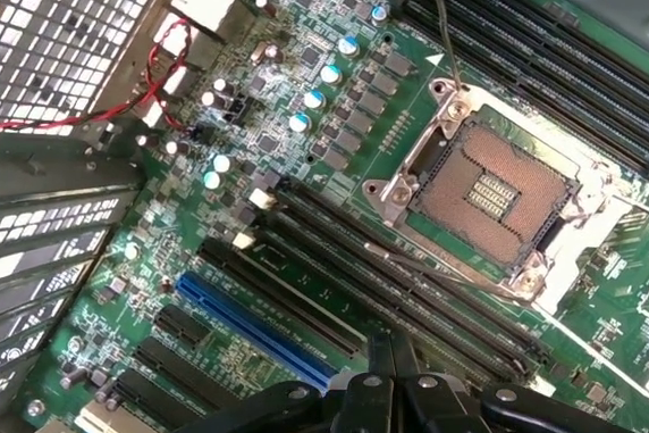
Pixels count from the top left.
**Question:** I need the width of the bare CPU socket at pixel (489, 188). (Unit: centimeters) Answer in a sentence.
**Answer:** The width of the bare CPU socket at pixel (489, 188) is 5.8 cm.

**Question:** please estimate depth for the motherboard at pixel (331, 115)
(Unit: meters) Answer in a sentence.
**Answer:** Relative to the camera, the motherboard at pixel (331, 115) sits at a depth of 0.212 m.

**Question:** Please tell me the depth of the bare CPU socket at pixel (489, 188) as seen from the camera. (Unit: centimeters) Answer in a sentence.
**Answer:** The bare CPU socket at pixel (489, 188) sits 20.8 cm from the camera.

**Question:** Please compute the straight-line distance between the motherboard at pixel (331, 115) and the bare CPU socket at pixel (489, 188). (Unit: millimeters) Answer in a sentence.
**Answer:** The estimated distance from the bare CPU socket at pixel (489, 188) to the motherboard at pixel (331, 115) is 81 mm.

